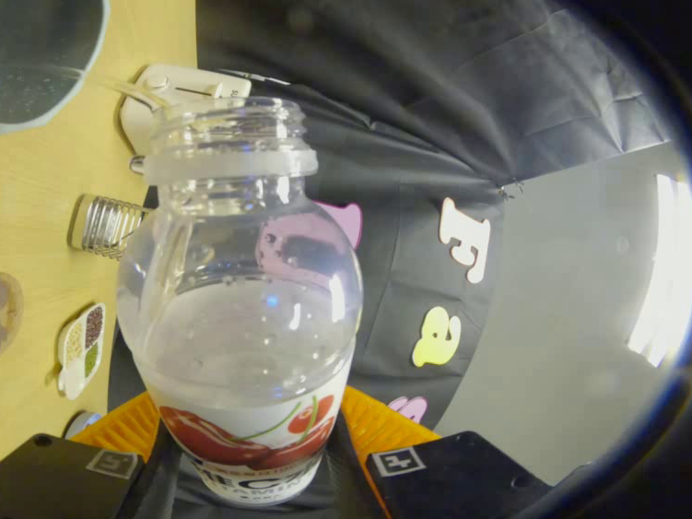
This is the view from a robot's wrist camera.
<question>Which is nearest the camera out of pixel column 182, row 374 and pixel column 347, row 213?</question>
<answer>pixel column 182, row 374</answer>
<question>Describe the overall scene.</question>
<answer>A gripper with orange fingers holds an open, clear plastic bottle with cherries on its label. A light wooden surface with several items on it runs along the left, and a dark sheet behind the bottle has colorful cutout shapes on it. A pale surface and a bright light are visible on the right.</answer>
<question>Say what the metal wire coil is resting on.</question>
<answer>The metal wire coil is on the light wooden table.</answer>
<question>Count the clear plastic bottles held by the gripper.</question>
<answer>One bottle.</answer>
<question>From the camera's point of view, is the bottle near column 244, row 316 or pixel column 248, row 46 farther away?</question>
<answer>pixel column 248, row 46</answer>
